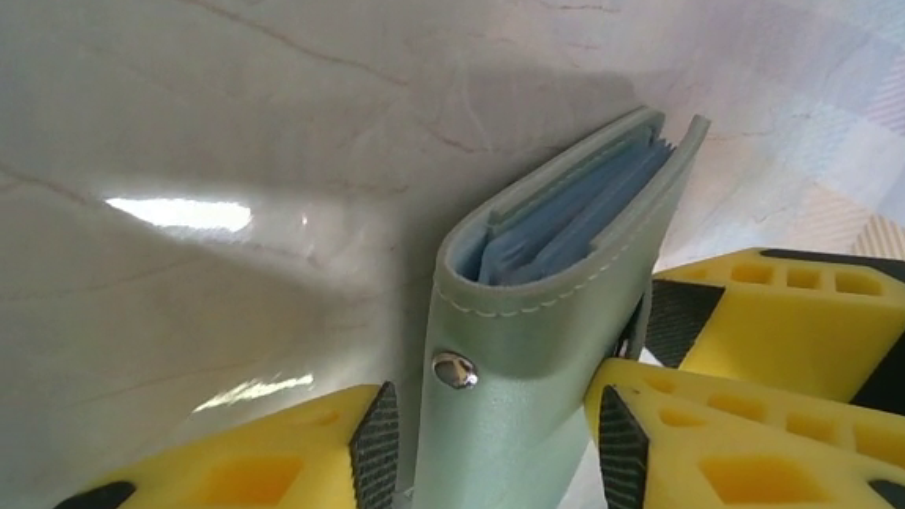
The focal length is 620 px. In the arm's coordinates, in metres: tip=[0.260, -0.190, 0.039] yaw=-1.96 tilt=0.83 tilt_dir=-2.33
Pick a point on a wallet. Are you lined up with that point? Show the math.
Wallet: at (535, 323)
Spot straight below the gripper: (490, 409)
Offset right in the picture: about 0.007 m
Offset up in the picture: about 0.017 m
Picture right, in the arm's axes = (cos(yaw), sin(yaw)) = (cos(-1.96), sin(-1.96)) = (-0.379, -0.925)
Picture up, in the arm's axes = (-sin(yaw), cos(yaw)) = (0.925, -0.379)
Move = offset right * picture right + offset up * picture up = 0.007 * (-0.379, -0.925) + 0.017 * (0.925, -0.379) = (0.013, -0.013) m
Target = tip + move = (0.260, -0.190) + (0.013, -0.013) = (0.273, -0.203) m
Distance to move = sqrt(0.013^2 + (-0.013)^2) = 0.018 m
Lined up (within 0.02 m)? 0.018 < 0.02, so yes
